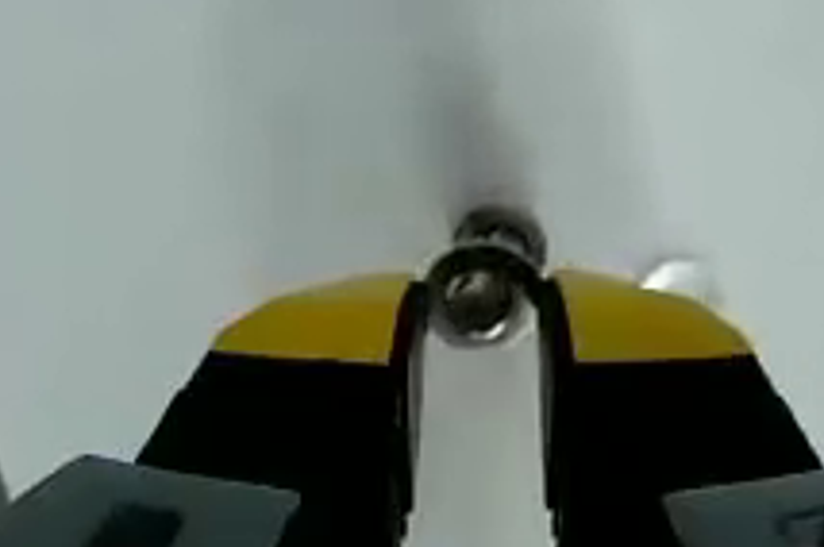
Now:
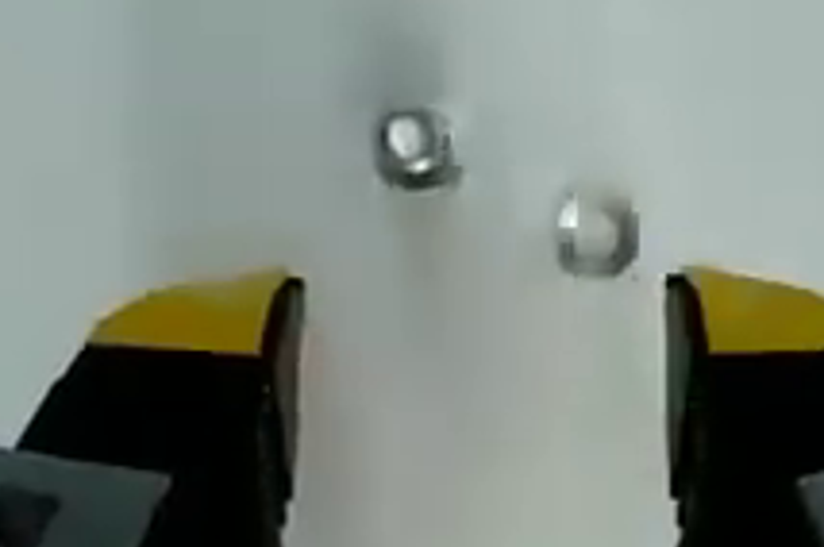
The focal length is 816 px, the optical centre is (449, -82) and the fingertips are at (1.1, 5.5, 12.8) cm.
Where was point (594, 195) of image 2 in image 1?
[661, 233]
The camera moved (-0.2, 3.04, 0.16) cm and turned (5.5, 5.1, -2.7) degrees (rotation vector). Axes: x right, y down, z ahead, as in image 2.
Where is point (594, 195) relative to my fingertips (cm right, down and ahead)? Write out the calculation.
Match in image 1: (661, 233)
Lens distortion: too large to triangulate
Estimated depth ~ 16.1 cm
Right of the camera ~ 3.0 cm
Down from the camera ~ 5.8 cm
Offset = (right, down, depth) - fingertips = (3.0, 5.8, 16.1) - (1.1, 5.5, 12.8) = (1.9, 0.3, 3.3) cm
Between the fingers? no
